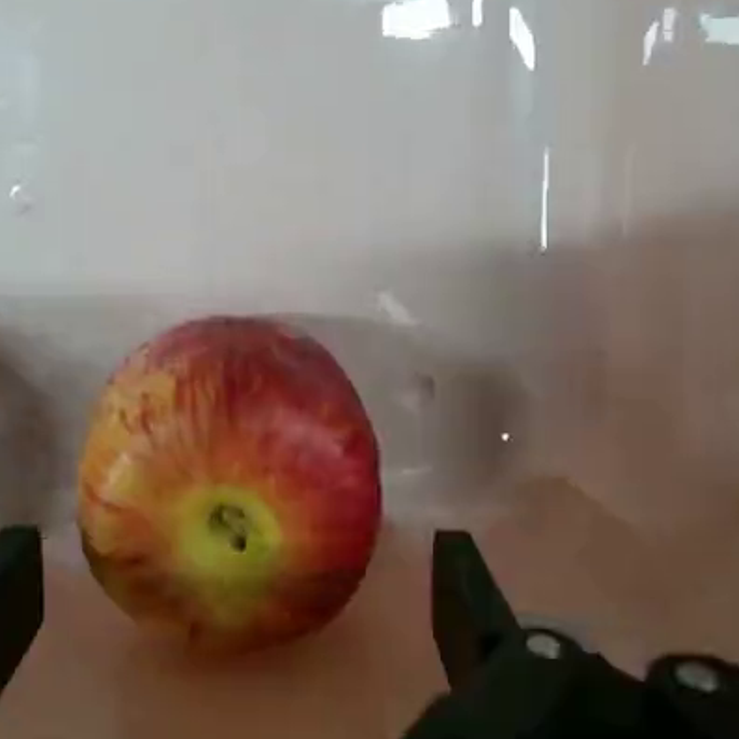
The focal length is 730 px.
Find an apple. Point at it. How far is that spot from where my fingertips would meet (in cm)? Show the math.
Where the fingertips would meet: at (241, 545), depth ≈ 15.6 cm
Apple: at (228, 473), depth ≈ 13.5 cm
Forward = object depth − fingertip depth = 13.5 − 15.6 = -2.1 cm
Right of the fingertips ≈ -0.1 cm
Down from the fingertips ≈ -2.0 cm
Total distance = √(forward² + right² + down²) = √((-2.1)² + (-0.1)² + (-2.0)²) = 2.9 cm
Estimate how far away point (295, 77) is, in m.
0.182
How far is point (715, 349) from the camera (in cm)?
14.7
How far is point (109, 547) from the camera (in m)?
0.140
